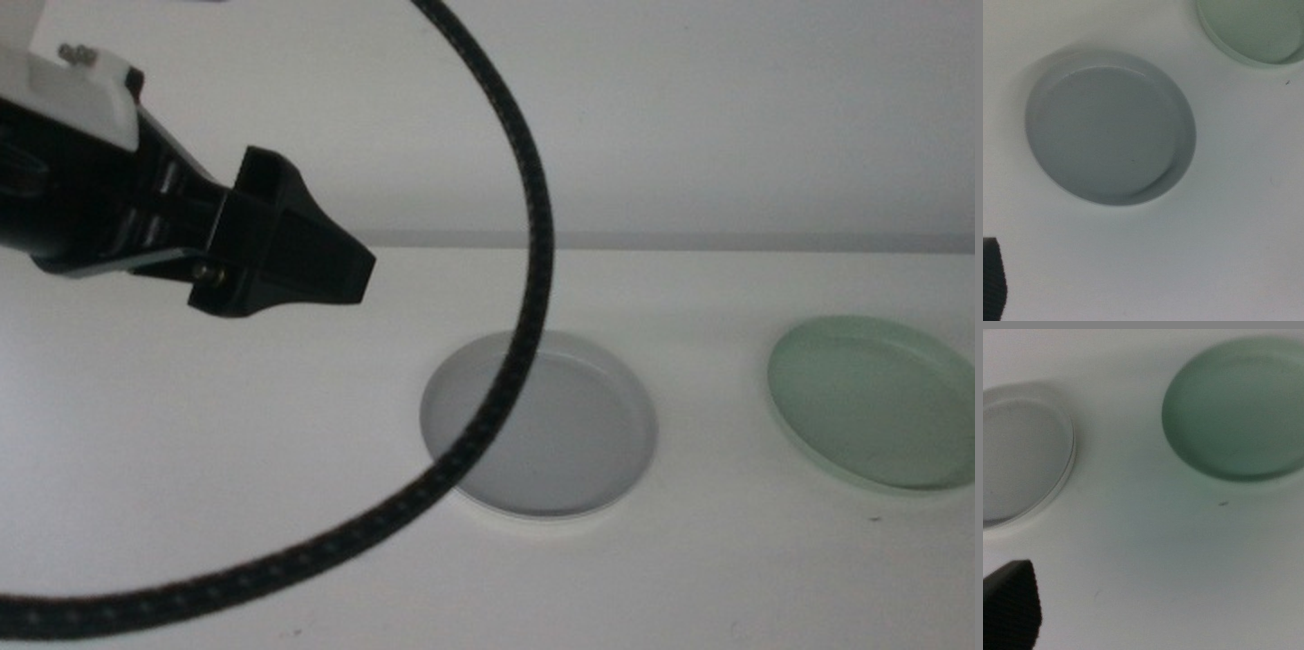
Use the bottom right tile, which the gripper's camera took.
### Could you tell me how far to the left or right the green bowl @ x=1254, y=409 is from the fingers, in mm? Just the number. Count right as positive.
70

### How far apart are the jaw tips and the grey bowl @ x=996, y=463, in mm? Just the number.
409

